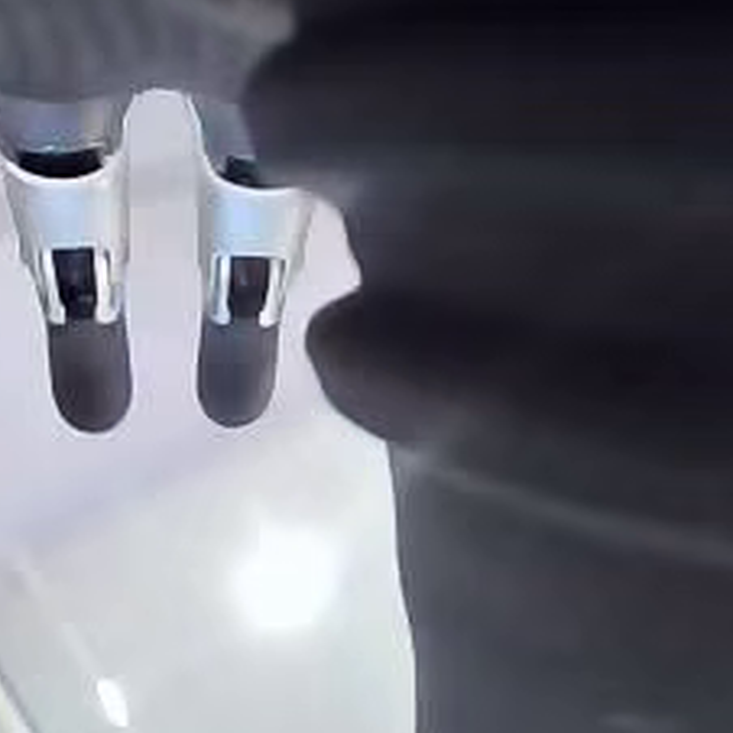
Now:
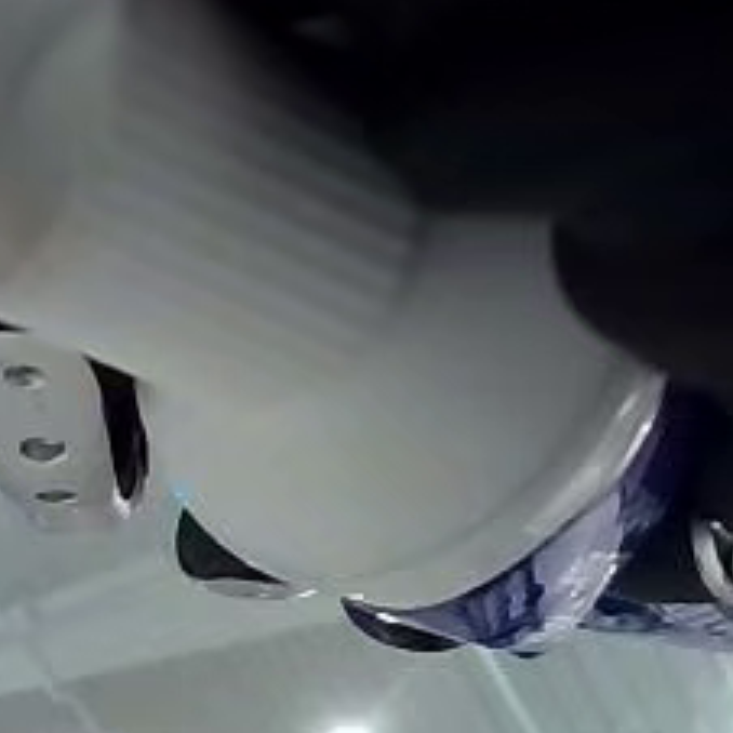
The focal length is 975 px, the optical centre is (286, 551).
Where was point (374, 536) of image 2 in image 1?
moved
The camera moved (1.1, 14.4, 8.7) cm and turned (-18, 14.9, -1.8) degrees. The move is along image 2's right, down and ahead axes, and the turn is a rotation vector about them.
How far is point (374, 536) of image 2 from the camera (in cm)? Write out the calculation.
Same point in image 1: it moved, so can't triangulate
Depth by eye ≈ 8.8 cm
